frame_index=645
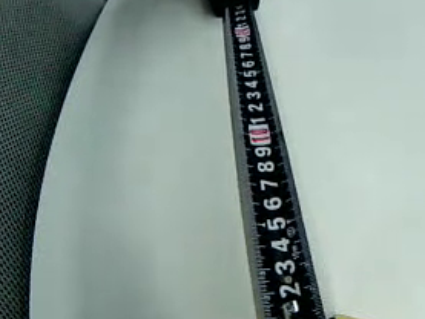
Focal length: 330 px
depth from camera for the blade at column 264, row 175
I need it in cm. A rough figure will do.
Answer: 16 centimeters
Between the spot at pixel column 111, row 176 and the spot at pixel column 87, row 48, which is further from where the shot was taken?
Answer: the spot at pixel column 87, row 48
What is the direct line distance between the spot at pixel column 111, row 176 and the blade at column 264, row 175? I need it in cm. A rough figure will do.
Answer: 10 centimeters
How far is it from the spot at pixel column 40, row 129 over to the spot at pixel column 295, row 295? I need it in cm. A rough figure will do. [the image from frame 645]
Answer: 25 centimeters
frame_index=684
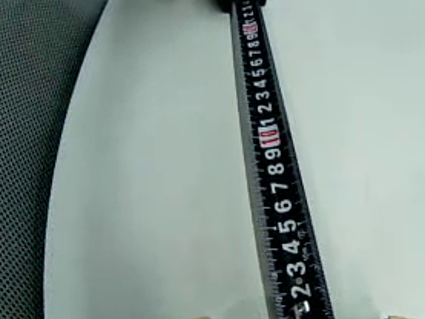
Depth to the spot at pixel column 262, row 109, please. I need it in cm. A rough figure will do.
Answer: 18 centimeters
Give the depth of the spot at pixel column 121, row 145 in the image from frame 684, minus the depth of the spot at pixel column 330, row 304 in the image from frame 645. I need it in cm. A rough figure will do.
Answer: 9 centimeters
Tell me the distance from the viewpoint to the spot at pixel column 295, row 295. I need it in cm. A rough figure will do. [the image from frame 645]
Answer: 12 centimeters
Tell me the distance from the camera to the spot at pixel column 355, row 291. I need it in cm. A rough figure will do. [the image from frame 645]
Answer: 12 centimeters
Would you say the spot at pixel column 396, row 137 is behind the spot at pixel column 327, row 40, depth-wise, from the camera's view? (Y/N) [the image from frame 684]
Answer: N
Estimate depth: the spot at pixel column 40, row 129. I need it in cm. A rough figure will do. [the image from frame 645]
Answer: 26 centimeters
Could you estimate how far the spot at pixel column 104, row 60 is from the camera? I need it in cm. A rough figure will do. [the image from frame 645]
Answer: 27 centimeters
